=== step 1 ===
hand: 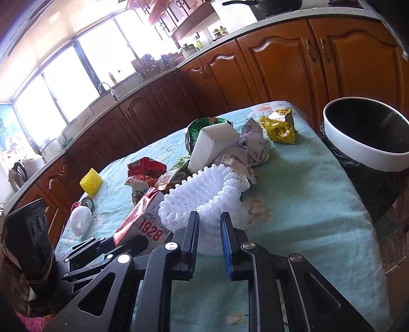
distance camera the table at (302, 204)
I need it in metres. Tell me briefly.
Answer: Roughly 0.143 meters.
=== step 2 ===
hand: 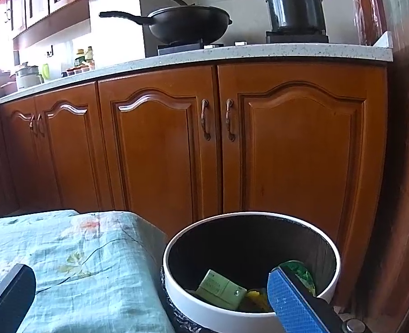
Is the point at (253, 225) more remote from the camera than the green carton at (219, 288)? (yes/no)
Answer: Yes.
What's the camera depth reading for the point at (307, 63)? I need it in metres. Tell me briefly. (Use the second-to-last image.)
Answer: 0.458 meters from the camera.
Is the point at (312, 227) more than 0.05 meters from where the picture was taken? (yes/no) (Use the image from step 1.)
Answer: Yes.
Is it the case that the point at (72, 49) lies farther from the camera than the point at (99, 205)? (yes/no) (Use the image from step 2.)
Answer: Yes.
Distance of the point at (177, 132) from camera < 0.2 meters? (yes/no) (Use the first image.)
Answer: No.
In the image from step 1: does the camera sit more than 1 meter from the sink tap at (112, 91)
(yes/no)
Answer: Yes.
